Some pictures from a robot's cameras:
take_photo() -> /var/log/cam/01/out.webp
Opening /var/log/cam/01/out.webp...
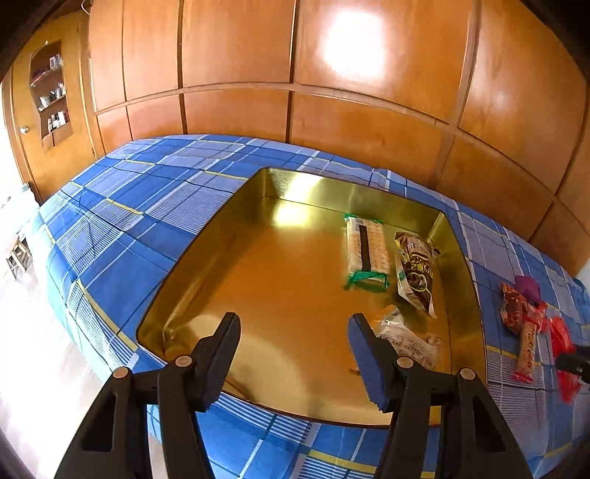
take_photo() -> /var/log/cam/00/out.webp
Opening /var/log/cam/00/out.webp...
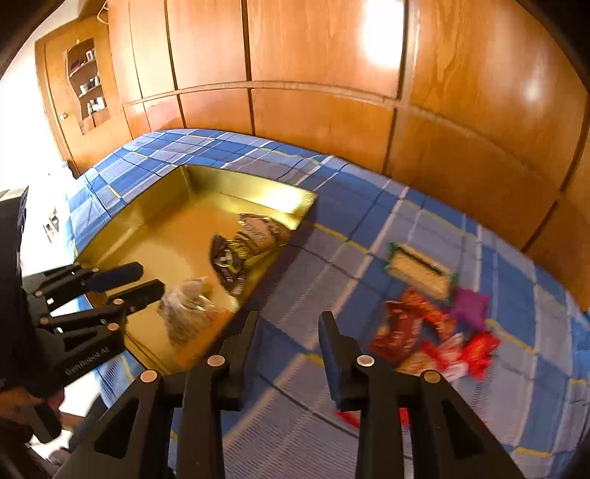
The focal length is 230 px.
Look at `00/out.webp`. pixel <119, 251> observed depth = 11.9in
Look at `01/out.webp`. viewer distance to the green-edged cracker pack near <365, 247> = 9.9in
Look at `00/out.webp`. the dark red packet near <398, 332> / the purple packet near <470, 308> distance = 4.6in
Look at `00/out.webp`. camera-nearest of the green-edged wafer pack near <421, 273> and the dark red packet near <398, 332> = The dark red packet
